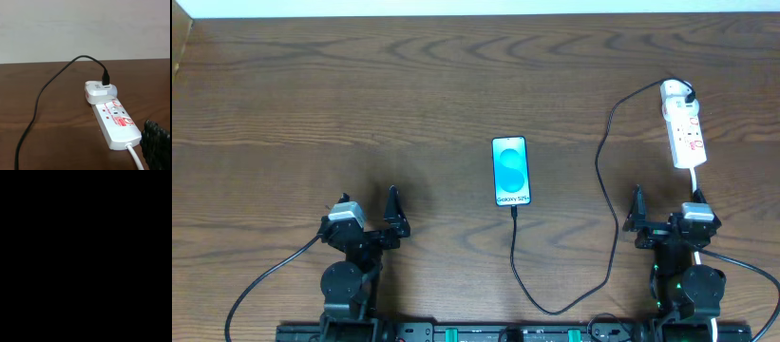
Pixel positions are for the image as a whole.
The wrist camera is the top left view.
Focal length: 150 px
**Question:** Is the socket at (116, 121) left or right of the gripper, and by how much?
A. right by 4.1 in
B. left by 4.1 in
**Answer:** A

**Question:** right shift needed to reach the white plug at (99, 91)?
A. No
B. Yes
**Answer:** B

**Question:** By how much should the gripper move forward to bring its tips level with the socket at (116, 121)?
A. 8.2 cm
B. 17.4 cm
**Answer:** B

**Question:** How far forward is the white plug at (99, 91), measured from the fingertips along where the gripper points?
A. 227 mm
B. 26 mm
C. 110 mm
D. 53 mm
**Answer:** A

